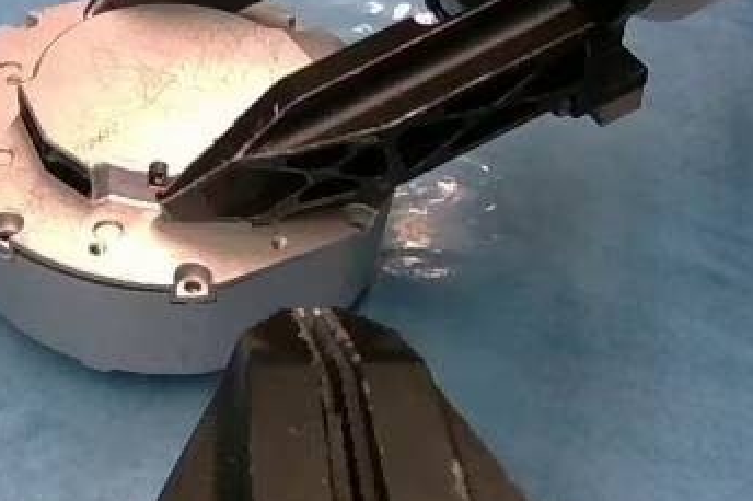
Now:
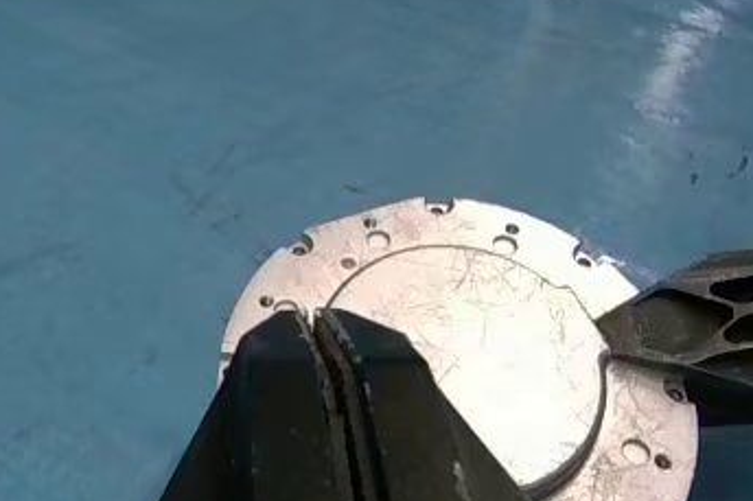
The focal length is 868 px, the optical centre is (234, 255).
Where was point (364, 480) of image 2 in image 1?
on the gripper
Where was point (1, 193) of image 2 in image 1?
out of view
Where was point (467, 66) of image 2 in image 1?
out of view
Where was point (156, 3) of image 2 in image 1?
out of view
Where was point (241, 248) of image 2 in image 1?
out of view
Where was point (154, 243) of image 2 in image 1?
out of view
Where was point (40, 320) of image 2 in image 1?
out of view
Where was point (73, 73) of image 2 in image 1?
out of view
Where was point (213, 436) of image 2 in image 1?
on the gripper
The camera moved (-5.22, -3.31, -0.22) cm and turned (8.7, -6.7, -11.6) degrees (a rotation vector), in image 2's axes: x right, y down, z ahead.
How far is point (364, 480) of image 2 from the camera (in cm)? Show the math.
Same point in image 1: it moves with the camera, so can't triangulate
Depth by eye ≈ 7.0 cm
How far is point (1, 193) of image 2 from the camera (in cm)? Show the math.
Same point in image 1: out of view, so can't triangulate
Depth by eye ≈ 27.6 cm
